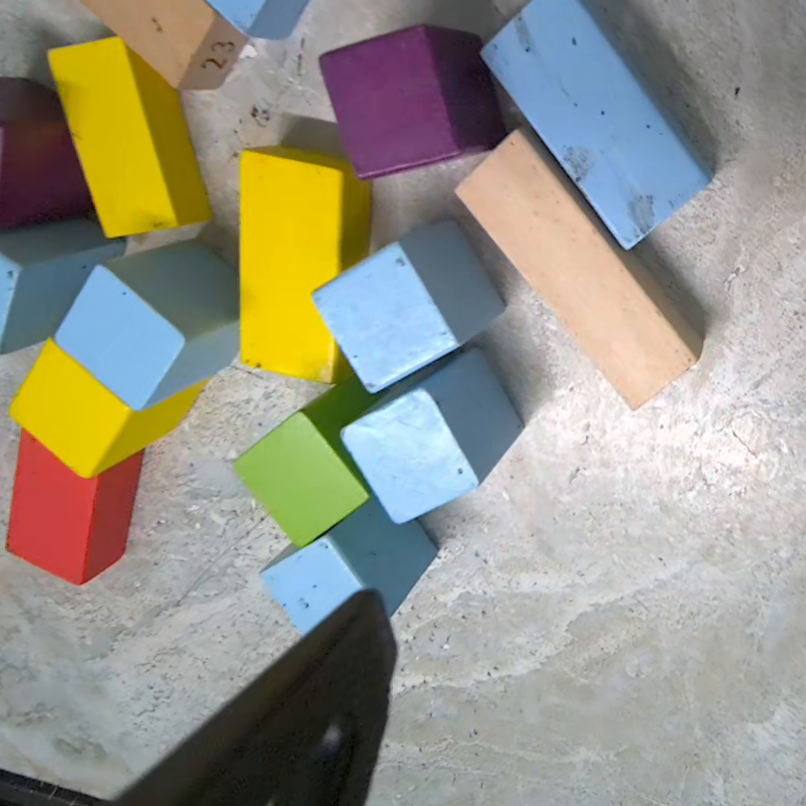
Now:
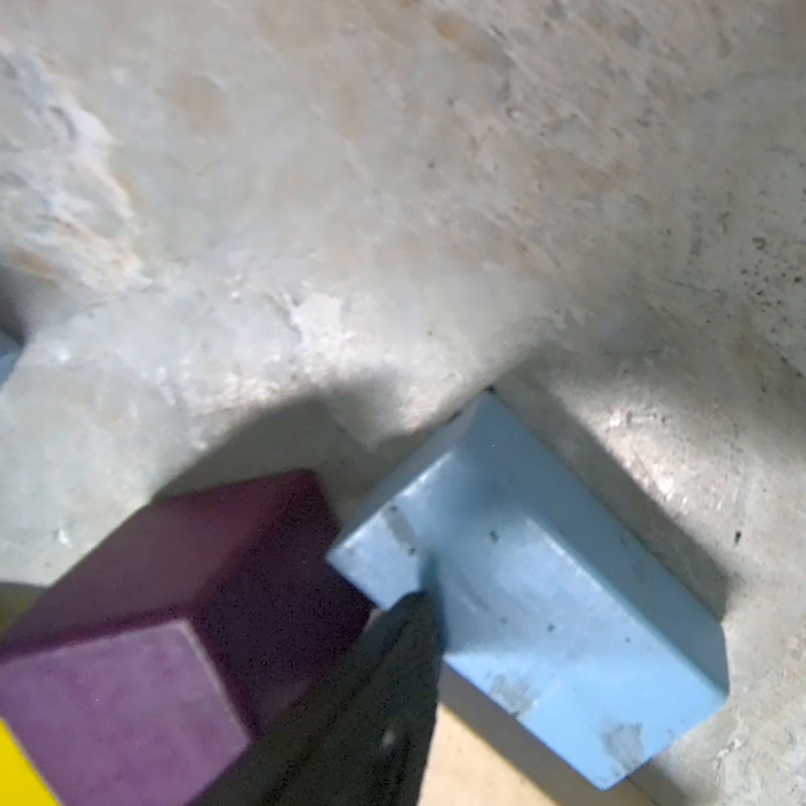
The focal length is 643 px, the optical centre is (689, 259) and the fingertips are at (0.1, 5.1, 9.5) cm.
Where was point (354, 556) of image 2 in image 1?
[496, 49]
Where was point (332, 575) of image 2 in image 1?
[482, 64]
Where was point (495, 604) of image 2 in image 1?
[571, 92]
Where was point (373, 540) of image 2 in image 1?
[507, 38]
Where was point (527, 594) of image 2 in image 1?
[591, 86]
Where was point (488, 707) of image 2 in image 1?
[562, 171]
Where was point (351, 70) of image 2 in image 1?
out of view
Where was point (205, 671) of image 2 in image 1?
[429, 68]
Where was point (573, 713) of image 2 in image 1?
[612, 182]
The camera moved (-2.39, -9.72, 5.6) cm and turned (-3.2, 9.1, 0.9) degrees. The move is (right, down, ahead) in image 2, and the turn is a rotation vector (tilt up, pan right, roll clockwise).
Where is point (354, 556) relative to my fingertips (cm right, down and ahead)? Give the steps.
Same point in image 1: (496, 49)
Lens distortion: small, but non-square pixels can throw off triangulation
Estimated depth ≈ 9.2 cm
Right of the camera ≈ -4.8 cm
Down from the camera ≈ 4.0 cm
From the fingertips = (right, down, depth) - fingertips = (-4.8, 4.0, 9.2) - (0.1, 5.1, 9.5) = (-4.9, -1.1, -0.3) cm
Would the fingertips close on that exact spot? maybe
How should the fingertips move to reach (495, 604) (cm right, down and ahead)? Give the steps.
Same point in image 1: (571, 92)
Lens distortion: small
Without the rotation = (571, 92) rotated by (3.2, -9.1, -0.9) degrees = (455, 47)
Disparity in y = 47 - 604 = -557 px
Pixels from centre = 47 - 259 = -212 px
Depth = (focal length · move down - pixels from centre · move ahead) / disparity = (643 · (-9.72) - (-212) · 5.6) / (-557) = (-6249.96 - (-1187.2)) / (-557) = -5062.76 / (-557) = 9.1 cm
Right of the camera ≈ -2.8 cm
Down from the camera ≈ 4.6 cm
From the fingertips = (right, down, depth) - fingertips = (-2.8, 4.6, 9.1) - (0.1, 5.1, 9.5) = (-2.9, -0.5, -0.4) cm
Would the fingertips close on that exact spot? maybe
